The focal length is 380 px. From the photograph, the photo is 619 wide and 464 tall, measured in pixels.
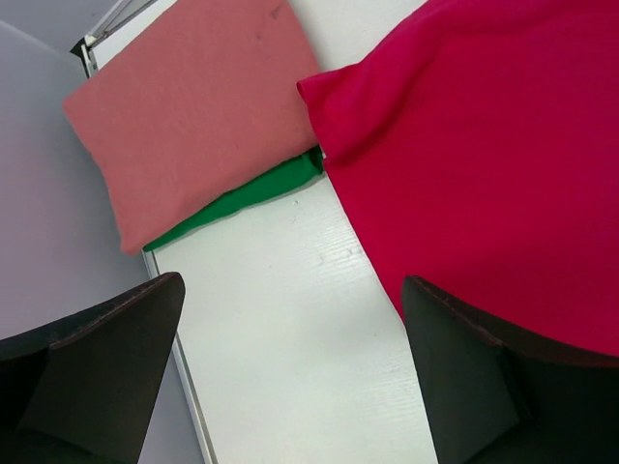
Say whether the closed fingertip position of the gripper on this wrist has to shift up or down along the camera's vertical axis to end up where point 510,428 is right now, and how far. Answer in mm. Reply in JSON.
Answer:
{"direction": "down", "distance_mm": 20}

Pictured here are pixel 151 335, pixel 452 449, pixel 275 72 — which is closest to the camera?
pixel 452 449

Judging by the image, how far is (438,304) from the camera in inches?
4.31

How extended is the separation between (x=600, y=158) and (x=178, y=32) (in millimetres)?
399

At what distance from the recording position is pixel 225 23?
36.1cm

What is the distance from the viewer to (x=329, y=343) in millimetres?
379

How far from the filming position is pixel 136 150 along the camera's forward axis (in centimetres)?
41.3

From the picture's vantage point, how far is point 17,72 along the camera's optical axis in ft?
1.47

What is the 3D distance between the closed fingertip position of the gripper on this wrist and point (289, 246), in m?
0.25

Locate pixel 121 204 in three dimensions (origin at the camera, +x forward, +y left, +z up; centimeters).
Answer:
(42.5, 20.8, 3.8)

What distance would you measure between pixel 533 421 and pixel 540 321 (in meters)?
0.29

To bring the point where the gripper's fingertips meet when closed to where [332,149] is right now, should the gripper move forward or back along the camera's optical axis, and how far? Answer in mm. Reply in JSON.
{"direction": "forward", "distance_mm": 179}

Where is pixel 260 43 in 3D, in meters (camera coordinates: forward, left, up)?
(0.352, 0.042, 0.183)

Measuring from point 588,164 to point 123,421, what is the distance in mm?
353

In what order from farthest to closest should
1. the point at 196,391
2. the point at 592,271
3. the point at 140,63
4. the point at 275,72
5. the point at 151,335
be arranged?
the point at 196,391
the point at 140,63
the point at 275,72
the point at 592,271
the point at 151,335

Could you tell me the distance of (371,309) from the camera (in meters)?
0.36

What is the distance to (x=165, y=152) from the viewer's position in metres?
0.40

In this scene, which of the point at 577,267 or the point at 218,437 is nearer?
the point at 577,267

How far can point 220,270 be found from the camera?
1.401ft

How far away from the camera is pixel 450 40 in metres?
0.33

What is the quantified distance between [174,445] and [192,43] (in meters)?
0.45

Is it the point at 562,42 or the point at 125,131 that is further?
the point at 125,131

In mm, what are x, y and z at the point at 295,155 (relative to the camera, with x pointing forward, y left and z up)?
(358, 9, 78)

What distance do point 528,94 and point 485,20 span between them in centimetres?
7.3

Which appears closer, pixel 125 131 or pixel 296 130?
pixel 296 130

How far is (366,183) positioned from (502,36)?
16.6 cm

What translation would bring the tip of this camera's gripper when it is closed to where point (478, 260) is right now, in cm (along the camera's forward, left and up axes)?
(17.5, -15.4, -0.3)
